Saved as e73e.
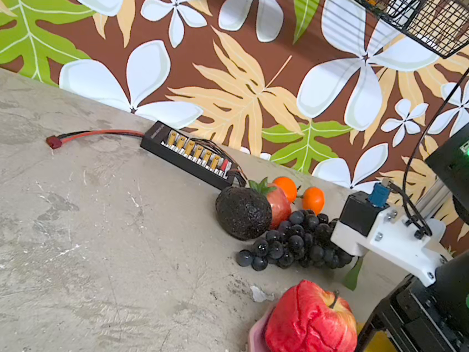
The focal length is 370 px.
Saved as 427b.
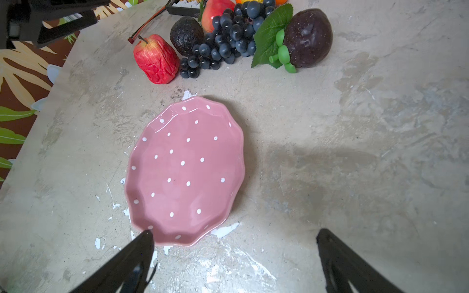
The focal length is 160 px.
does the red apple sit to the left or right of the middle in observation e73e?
right
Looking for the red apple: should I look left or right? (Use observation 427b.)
left
